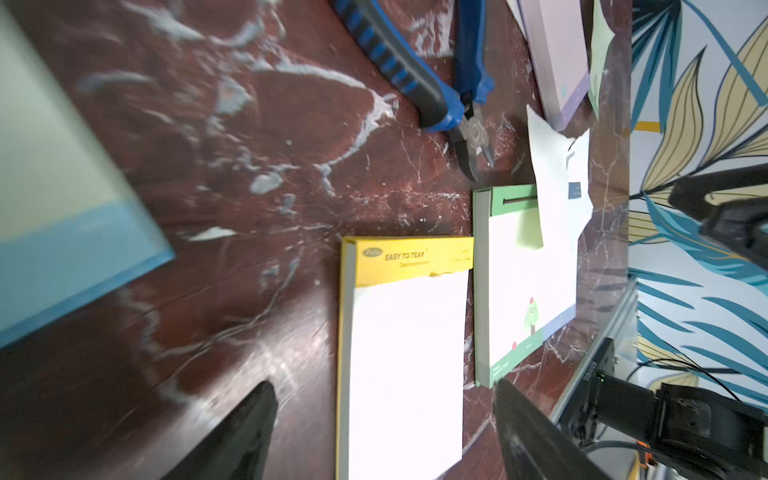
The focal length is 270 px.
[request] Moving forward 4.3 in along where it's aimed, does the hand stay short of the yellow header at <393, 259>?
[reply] no
